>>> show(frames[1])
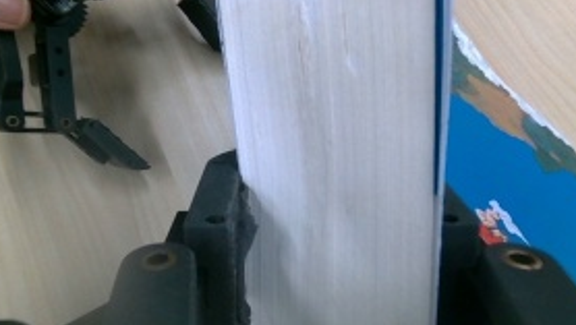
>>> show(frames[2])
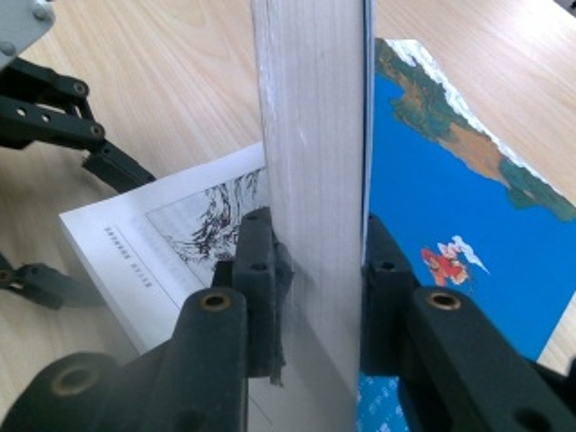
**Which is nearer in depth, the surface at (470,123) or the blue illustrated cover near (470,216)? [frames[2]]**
Going with the blue illustrated cover near (470,216).

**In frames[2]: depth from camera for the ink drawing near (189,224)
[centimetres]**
It's 20.4 centimeters away.

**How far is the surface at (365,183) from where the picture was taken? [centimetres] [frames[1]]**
7.6 centimeters.

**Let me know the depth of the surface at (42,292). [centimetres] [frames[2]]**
Maybe 16.8 centimeters.

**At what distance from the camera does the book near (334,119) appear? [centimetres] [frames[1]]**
That's 7.6 centimeters.

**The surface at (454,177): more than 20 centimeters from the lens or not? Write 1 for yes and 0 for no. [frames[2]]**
1

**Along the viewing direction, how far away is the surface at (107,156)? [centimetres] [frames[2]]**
Depth: 20.1 centimeters.

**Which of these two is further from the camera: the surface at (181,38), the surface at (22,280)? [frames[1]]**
The surface at (181,38).

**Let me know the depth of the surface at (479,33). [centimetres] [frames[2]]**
The surface at (479,33) sits about 36.2 centimeters away.

